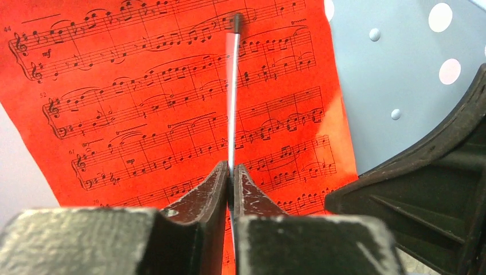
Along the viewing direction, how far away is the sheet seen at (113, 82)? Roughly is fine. About 6in
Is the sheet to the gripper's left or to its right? Left
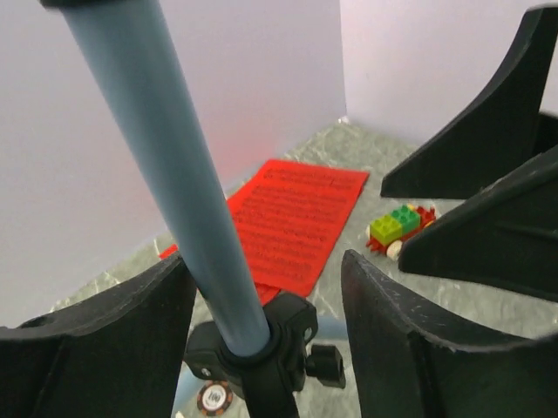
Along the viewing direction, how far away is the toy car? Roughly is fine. About 20in
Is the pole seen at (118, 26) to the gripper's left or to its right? Left
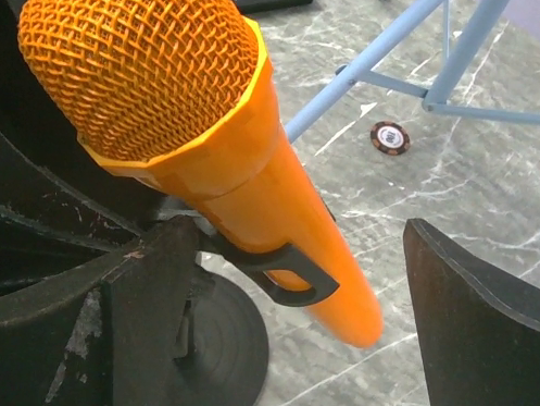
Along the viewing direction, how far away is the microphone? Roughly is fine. About 3in
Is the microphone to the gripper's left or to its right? Left
